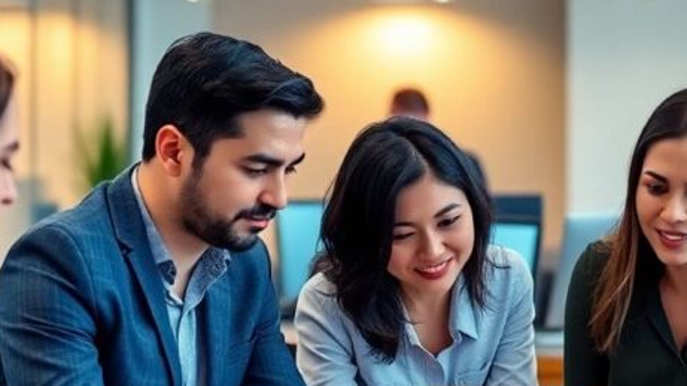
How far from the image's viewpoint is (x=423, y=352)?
301 cm

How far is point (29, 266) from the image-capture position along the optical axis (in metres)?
2.48

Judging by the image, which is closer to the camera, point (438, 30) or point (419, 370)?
point (419, 370)

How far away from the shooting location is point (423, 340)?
120 inches

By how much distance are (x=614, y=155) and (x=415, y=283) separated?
8.74 m

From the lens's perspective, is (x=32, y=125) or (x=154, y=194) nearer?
(x=154, y=194)

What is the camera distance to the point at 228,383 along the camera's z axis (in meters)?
2.77

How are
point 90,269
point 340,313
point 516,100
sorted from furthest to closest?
point 516,100 → point 340,313 → point 90,269

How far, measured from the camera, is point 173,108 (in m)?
2.70

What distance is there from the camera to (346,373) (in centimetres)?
300

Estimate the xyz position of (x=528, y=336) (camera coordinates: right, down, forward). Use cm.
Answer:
(37, 29, 309)

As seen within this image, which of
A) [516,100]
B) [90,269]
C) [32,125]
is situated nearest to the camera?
[90,269]

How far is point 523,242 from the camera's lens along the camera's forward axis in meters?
4.76

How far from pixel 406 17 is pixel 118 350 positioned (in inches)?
399

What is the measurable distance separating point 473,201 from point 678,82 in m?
8.68

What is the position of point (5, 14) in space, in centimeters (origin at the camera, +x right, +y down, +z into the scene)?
(-200, -106, 935)

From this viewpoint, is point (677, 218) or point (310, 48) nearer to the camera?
point (677, 218)

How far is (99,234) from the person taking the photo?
254 centimetres

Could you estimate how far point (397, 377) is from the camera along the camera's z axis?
300 centimetres

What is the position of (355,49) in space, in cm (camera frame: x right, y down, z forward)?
(10, -114, 1249)

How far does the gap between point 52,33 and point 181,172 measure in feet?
26.3

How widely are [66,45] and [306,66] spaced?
233cm

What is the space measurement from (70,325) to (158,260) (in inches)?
10.2
